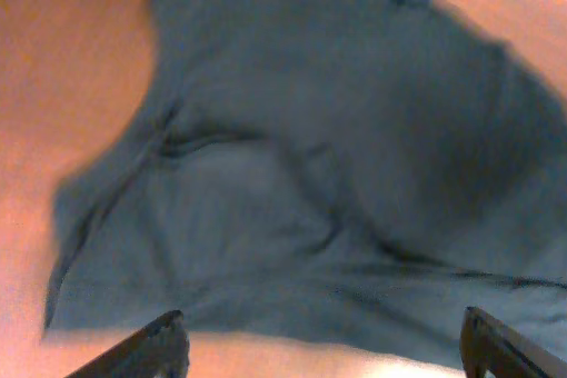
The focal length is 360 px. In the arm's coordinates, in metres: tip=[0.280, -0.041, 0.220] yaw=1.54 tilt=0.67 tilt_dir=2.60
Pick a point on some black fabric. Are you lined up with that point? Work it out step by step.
Black fabric: at (346, 188)
Going straight down, the gripper lands at: (226, 268)
Gap right in the picture: about 0.112 m
Gap up in the picture: about 0.077 m
Picture right, in the arm's axes = (cos(yaw), sin(yaw)) = (cos(1.54), sin(1.54)) = (0.031, 1.000)
Picture up, in the arm's axes = (-sin(yaw), cos(yaw)) = (-1.000, 0.031)
Move = gap right * picture right + gap up * picture up = 0.112 * (0.031, 1.000) + 0.077 * (-1.000, 0.031) = (-0.074, 0.114) m
New position = tip + move = (0.280, -0.041) + (-0.074, 0.114) = (0.206, 0.073) m
Length of the move = sqrt((-0.074)^2 + 0.114^2) = 0.136 m
Lined up (within 0.02 m)? 0.136 >= 0.02, so no
